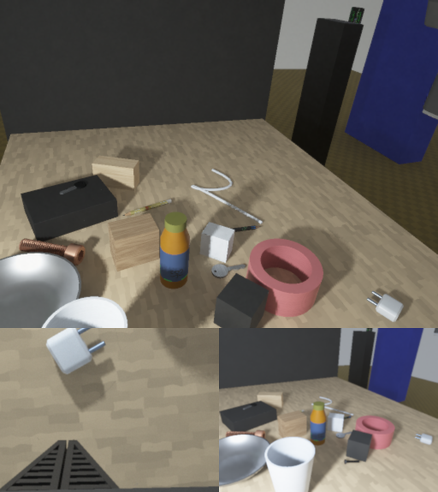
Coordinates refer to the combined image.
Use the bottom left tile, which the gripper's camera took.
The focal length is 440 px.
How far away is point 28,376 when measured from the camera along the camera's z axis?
1.293 feet

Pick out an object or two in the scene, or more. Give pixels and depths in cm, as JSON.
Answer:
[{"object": "charger", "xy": [71, 348], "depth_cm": 37.1}]

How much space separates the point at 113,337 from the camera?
1.269 ft

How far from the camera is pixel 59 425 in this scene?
410mm

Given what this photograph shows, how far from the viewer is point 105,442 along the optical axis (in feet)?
1.368
